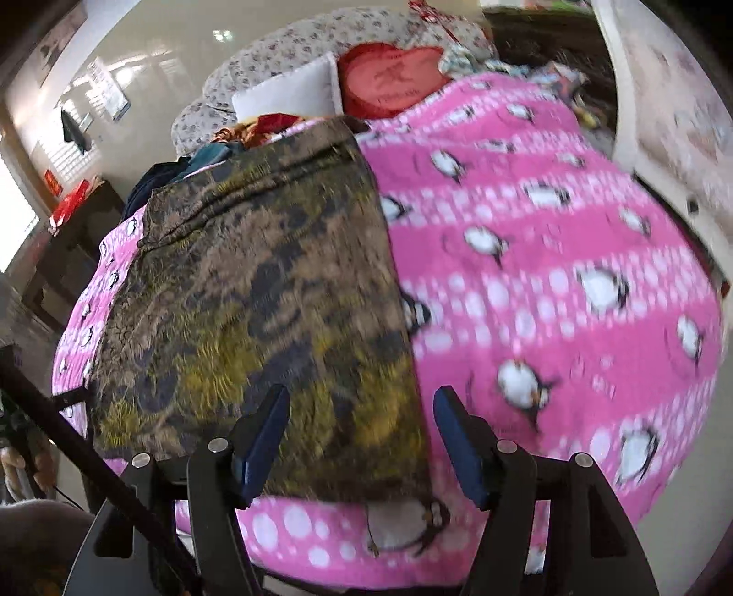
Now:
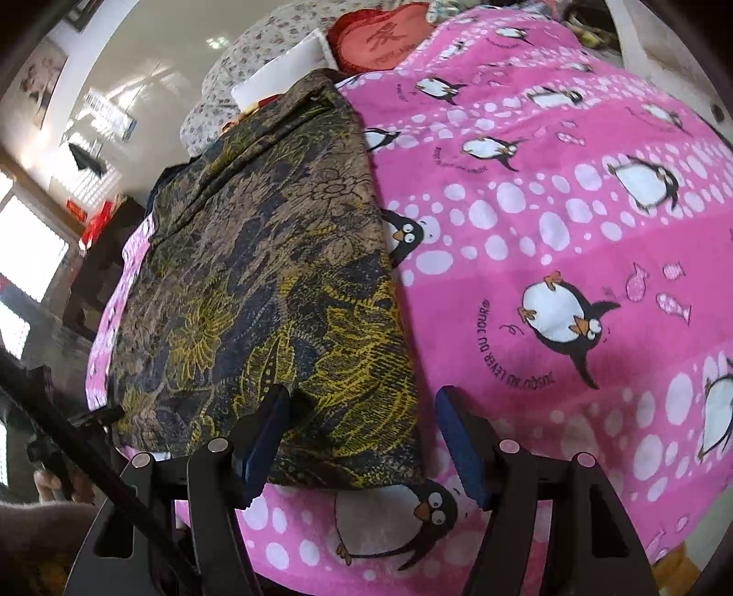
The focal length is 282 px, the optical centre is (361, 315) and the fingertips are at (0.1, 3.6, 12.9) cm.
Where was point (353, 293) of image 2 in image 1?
[380, 363]
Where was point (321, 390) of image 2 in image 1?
[357, 432]
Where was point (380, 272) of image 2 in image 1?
[401, 348]
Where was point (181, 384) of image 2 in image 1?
[200, 413]
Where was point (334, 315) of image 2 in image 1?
[366, 378]
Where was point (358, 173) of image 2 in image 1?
[380, 250]
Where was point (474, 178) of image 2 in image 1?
[472, 270]
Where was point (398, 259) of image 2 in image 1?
[412, 336]
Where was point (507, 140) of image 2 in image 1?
[500, 234]
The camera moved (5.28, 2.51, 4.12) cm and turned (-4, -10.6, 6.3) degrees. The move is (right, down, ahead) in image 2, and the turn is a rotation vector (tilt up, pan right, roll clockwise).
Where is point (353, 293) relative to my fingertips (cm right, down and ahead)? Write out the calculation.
In image 1: (380, 363)
Lens distortion: small
Corrected for the turn = (380, 363) rotated by (4, 10.6, -6.3) degrees = (437, 339)
Disparity in x = 437 - 353 = 84 px
Pixels from centre = 437 - 361 = 76 px
Depth = (focal length * move right - pixels from centre * move ahead) / disparity = (282 * 5.28 - 76 * 4.12) / 84 = (1488.96 - 313.12) / 84 = 1175.84 / 84 = 14.0 cm
Right of the camera = (x - centre x) * depth / focal length = (353 - 361) * 14.0 / 282 = -0.4 cm
Down from the camera = (y - centre y) * depth / focal length = (293 - 315) * 14.0 / 282 = -1.1 cm
From the fingertips = (right, down, depth) - fingertips = (-0.4, -1.1, 14.0) - (0.1, 3.6, 12.9) = (-0.5, -4.7, 1.1) cm
Would the fingertips close on that exact spot? no
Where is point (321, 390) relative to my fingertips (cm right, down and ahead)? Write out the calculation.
In image 1: (357, 432)
Lens distortion: small
Corrected for the turn = (357, 432) rotated by (4, 10.6, -6.3) degrees = (421, 408)
Disparity in x = 421 - 321 = 100 px
Pixels from centre = 421 - 361 = 60 px
Depth = (focal length * move right - pixels from centre * move ahead) / disparity = (282 * 5.28 - 60 * 4.12) / 100 = (1488.96 - 247.2) / 100 = 1241.76 / 100 = 12.4 cm
Right of the camera = (x - centre x) * depth / focal length = (321 - 361) * 12.4 / 282 = -1.8 cm
Down from the camera = (y - centre y) * depth / focal length = (390 - 315) * 12.4 / 282 = 3.3 cm
From the fingertips = (right, down, depth) - fingertips = (-1.8, 3.3, 12.4) - (0.1, 3.6, 12.9) = (-1.9, -0.3, -0.5) cm
Would the fingertips close on that exact spot? yes
